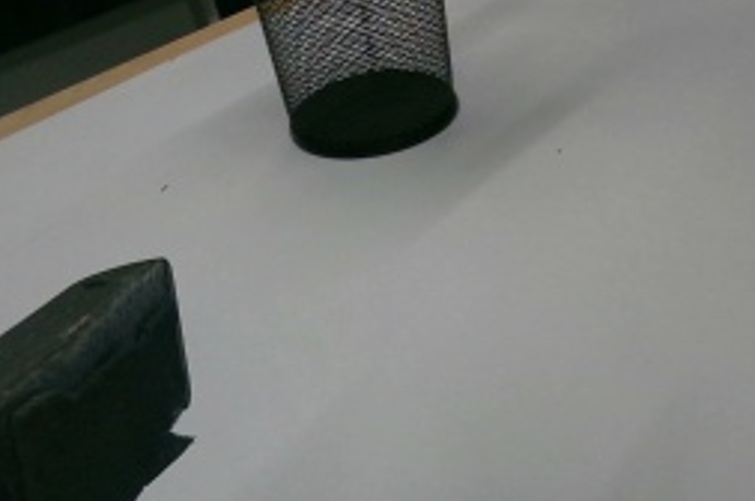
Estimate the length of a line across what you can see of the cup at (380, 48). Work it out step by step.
True size ≈ 7.9 cm
Endpoints: (271, 62), (446, 40)
Size in the image = √((446 - 271)² + (62 - 40)²) = 176 px
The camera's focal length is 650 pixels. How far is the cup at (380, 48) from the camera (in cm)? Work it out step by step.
Distance = focal length × true size / size in the image = 650 × 7.9 / 176 = 29.2 cm
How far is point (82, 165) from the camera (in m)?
0.329
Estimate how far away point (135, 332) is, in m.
0.081
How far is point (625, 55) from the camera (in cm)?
33.9
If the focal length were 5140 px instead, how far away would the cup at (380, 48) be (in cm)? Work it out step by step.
Distance = focal length × true size / size in the image = 5140 × 7.9 / 176 = 230.7 cm
